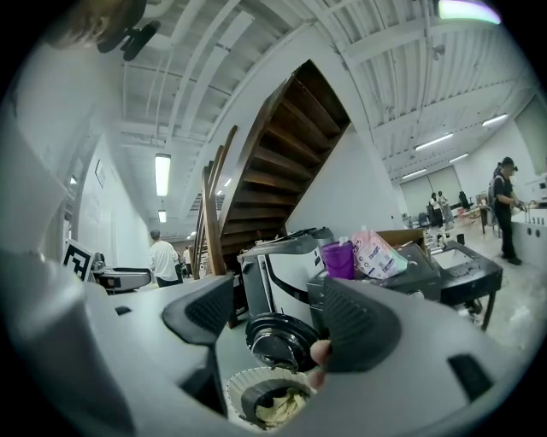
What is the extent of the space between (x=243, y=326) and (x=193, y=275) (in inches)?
92.27

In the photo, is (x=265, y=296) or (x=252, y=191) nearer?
(x=265, y=296)

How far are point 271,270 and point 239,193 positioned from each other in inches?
38.05

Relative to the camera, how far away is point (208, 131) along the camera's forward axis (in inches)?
53.13

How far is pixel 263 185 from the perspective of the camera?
1690 millimetres

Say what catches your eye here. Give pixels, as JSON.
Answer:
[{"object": "door", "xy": [278, 341]}, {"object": "basket", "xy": [238, 384]}, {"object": "clothes", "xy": [278, 408]}]

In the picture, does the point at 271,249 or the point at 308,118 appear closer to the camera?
the point at 271,249

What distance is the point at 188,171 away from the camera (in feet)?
6.576

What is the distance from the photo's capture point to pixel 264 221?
2246mm

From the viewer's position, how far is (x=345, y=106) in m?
1.103

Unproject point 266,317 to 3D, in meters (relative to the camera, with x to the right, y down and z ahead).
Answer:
(-0.069, 0.559, 0.602)

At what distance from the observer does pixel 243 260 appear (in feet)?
3.548

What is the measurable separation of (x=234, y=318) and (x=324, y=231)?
1.685 meters

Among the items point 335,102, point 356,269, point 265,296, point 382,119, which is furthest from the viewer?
point 382,119

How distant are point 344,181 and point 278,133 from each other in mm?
1180

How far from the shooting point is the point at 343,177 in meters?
1.750

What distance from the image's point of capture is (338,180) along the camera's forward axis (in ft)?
5.871

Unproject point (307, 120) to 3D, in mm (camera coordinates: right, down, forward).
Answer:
(325, -1086, 1249)
